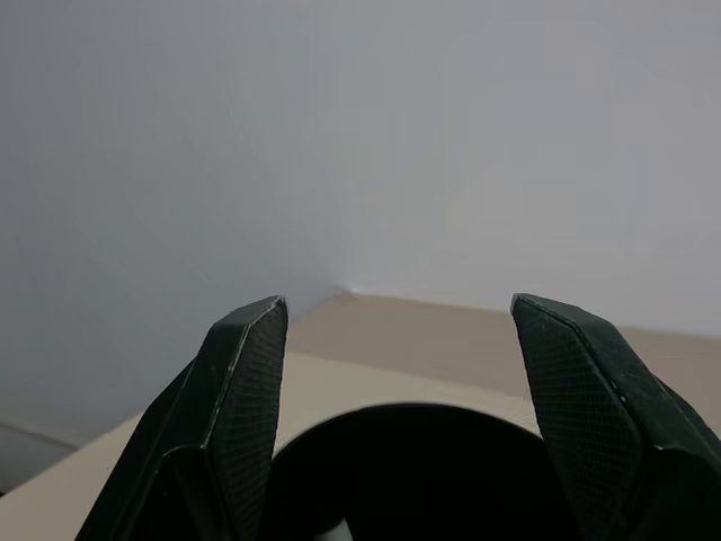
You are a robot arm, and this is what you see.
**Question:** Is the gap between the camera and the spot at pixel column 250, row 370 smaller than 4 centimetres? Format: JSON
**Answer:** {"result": false}

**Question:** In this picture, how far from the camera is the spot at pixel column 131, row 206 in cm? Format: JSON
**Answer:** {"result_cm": 76.1}

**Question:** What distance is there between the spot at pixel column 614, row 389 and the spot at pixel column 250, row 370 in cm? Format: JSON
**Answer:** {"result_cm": 5.6}

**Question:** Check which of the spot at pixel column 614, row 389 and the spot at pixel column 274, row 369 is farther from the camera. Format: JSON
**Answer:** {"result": "spot at pixel column 274, row 369"}

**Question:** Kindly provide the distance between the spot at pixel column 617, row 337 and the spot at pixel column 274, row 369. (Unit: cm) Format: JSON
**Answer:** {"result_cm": 6.3}

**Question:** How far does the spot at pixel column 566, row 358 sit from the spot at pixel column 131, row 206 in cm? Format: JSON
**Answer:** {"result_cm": 81.9}

